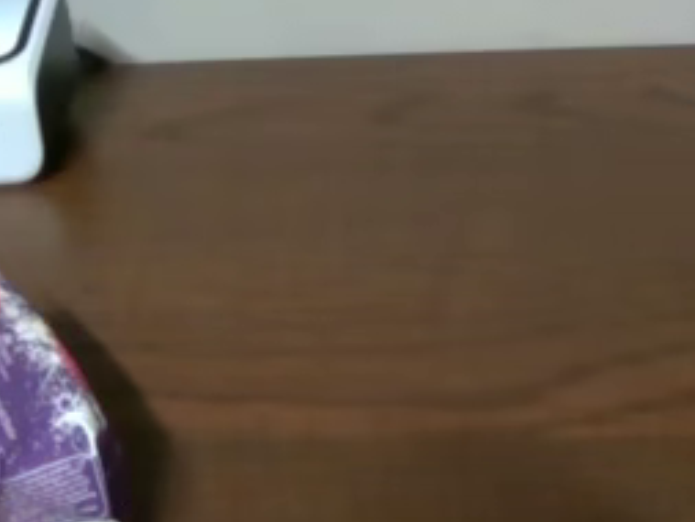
The range offset of the surface at (45, 232) beyond the surface at (487, 493) is 14 centimetres.
Measured from the camera, the surface at (377, 314) is 37 centimetres away.
The distance separating the surface at (254, 468) and the surface at (377, 314) is roughly 9 centimetres.
